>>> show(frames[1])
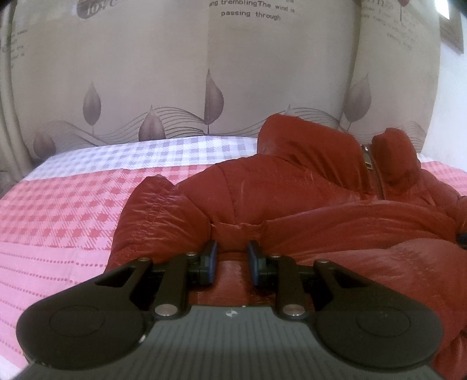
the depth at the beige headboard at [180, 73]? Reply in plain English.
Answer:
Its depth is about 31.0 centimeters.
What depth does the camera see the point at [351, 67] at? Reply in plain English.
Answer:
The point at [351, 67] sits about 27.2 centimeters away.
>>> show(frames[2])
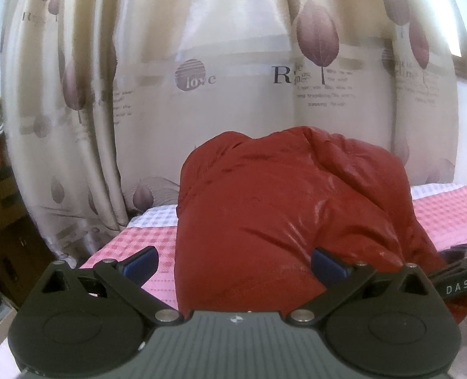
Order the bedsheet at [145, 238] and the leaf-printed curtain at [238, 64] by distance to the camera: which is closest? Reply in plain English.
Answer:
The bedsheet is closer to the camera.
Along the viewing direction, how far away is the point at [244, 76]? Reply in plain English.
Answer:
Somewhere near 47.4 centimeters.
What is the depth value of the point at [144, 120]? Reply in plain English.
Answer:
It's about 51.4 centimeters away.
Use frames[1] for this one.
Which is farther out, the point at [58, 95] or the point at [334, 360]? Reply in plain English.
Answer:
The point at [58, 95], by depth.
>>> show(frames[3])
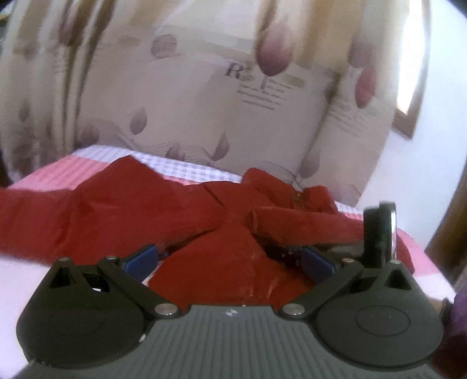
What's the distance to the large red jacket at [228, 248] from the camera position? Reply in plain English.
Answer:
I'd estimate 28.7 centimeters.
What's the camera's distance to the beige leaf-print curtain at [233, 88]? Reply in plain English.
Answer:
That's 51.7 centimeters.
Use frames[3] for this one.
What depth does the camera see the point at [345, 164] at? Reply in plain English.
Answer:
Roughly 58.1 centimeters.
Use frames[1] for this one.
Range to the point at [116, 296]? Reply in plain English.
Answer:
Looks like 6.1 centimeters.
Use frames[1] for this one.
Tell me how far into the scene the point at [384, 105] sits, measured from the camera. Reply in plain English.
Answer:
About 29.7 centimeters from the camera.
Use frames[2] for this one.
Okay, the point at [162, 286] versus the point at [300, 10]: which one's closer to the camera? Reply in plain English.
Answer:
I'd say the point at [162, 286].
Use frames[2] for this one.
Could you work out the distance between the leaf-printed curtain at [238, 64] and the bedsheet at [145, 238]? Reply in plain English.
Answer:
They're about 40.8 centimeters apart.
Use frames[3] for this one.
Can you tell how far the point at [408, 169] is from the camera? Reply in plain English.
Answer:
I'd say 59.5 centimeters.
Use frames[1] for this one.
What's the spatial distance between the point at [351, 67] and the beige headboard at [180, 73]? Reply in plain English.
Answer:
Close to 28.1 centimeters.
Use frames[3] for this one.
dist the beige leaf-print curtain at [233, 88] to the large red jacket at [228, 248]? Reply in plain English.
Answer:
Best guess: 41.8 centimeters.
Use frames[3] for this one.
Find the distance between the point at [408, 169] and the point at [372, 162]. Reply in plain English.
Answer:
Just about 20.2 centimeters.
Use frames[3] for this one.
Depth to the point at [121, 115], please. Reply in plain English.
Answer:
Somewhere near 54.8 centimeters.
